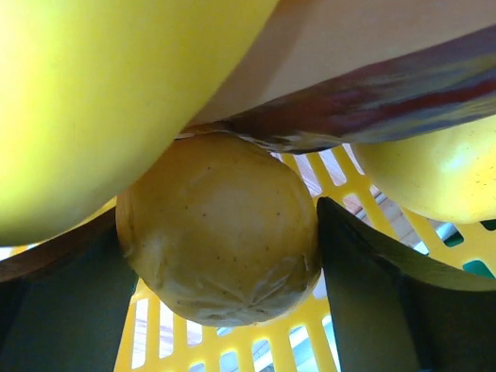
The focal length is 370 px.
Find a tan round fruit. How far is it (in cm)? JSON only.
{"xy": [221, 250], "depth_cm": 9.7}
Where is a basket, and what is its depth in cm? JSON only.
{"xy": [221, 341], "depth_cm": 15.9}
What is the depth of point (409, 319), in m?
0.065
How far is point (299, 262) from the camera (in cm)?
10.7
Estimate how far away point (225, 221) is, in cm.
9.7
